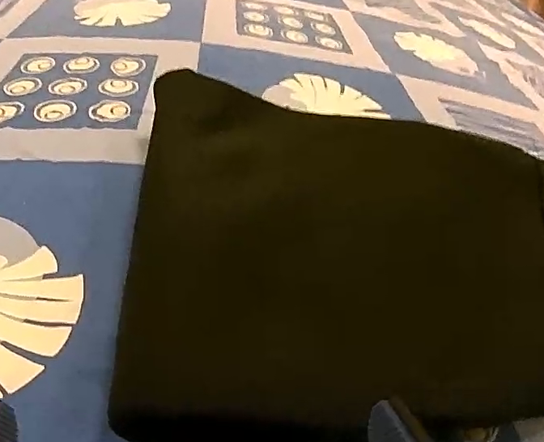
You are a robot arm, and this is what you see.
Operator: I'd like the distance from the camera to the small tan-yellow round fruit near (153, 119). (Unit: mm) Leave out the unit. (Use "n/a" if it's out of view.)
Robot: n/a
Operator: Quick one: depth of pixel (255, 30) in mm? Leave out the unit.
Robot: 577
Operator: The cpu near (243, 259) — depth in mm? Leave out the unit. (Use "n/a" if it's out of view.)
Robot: n/a
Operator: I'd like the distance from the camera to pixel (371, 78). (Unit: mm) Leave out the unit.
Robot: 524
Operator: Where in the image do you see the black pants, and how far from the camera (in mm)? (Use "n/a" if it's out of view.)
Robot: (353, 263), 223mm
